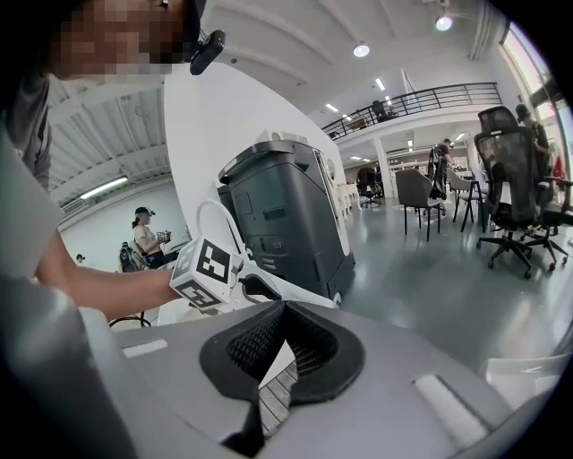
| depth to the point at (175, 224) (feet) | 9.9 |
| the point at (295, 120) z distance from camera (feet) | 8.1 |
| the point at (173, 279)-the point at (381, 195) closer to camera | point at (173, 279) |
| deeper object, the point at (329, 220) vs the point at (380, 171) | point at (380, 171) |
| depth at the point at (402, 319) (feet) | 1.9 |
| the point at (175, 224) to the point at (295, 120) straight line (feet) | 12.9 |
